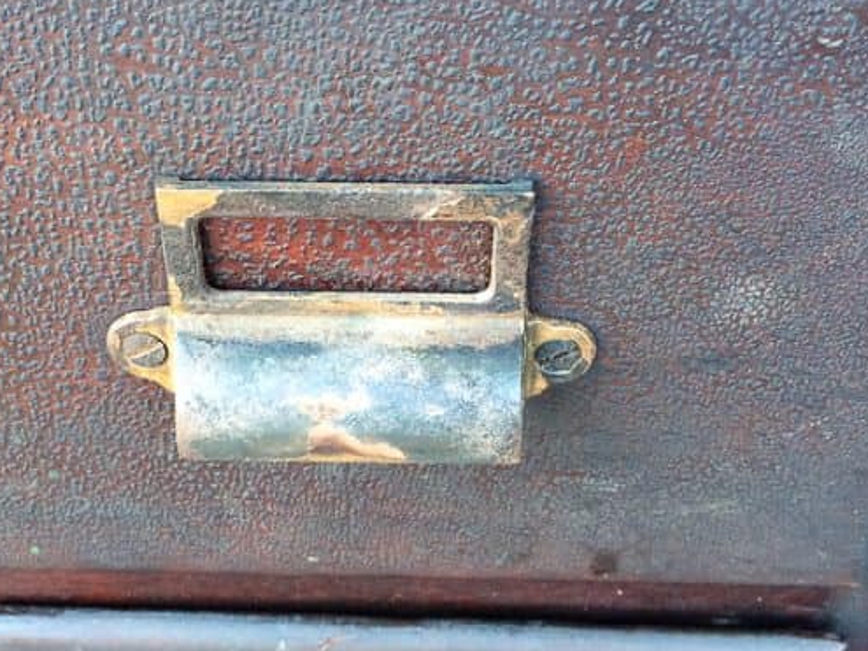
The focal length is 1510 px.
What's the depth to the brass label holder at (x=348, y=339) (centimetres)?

22.5 centimetres.

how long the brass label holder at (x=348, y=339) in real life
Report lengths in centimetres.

7.2 centimetres.

